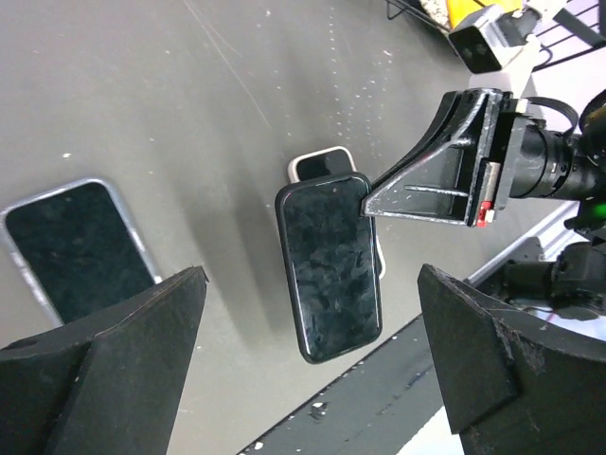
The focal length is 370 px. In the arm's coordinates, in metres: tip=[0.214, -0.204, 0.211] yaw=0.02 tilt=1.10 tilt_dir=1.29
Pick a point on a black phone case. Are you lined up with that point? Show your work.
Black phone case: pixel (299, 185)
Where the gripper would land if lowered vertically: (197, 279)
Error right in the image ≈ 0.043 m
Error up in the image ≈ 0.064 m
Image right, in the arm's axes = (cos(yaw), sin(yaw)) = (cos(0.02), sin(0.02)) = (1.000, 0.020)
Image up, in the arm's axes = (-sin(yaw), cos(yaw)) = (-0.020, 1.000)
Move = error right * image right + error up * image up = 0.043 * (1.000, 0.020) + 0.064 * (-0.020, 1.000) = (0.042, 0.065) m
New position = tip + move = (0.214, -0.204) + (0.042, 0.065) = (0.256, -0.139) m
Distance to move = sqrt(0.042^2 + 0.065^2) = 0.077 m
Lined up (within 0.02 m)? 0.077 >= 0.02, so no
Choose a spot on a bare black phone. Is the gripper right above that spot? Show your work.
Bare black phone: pixel (329, 242)
Where the gripper would land if lowered vertically: (197, 279)
Error right in the image ≈ 0.072 m
Error up in the image ≈ 0.028 m
Image right, in the arm's axes = (cos(yaw), sin(yaw)) = (cos(0.02), sin(0.02)) = (1.000, 0.020)
Image up, in the arm's axes = (-sin(yaw), cos(yaw)) = (-0.020, 1.000)
Move = error right * image right + error up * image up = 0.072 * (1.000, 0.020) + 0.028 * (-0.020, 1.000) = (0.071, 0.029) m
New position = tip + move = (0.214, -0.204) + (0.071, 0.029) = (0.285, -0.175) m
Distance to move = sqrt(0.071^2 + 0.029^2) = 0.077 m
Lined up (within 0.02 m)? 0.077 >= 0.02, so no
